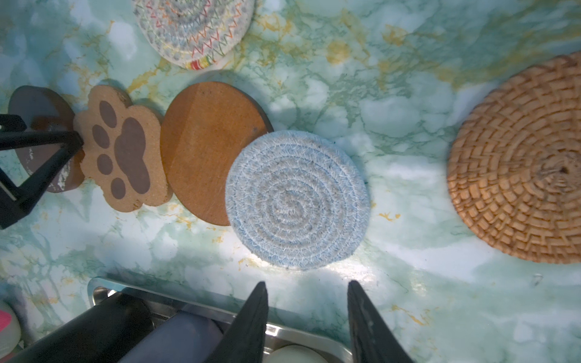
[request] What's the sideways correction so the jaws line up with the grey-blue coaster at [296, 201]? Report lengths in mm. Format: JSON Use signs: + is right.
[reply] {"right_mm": -5}
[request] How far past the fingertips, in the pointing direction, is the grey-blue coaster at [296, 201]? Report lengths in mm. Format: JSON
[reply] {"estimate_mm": 64}
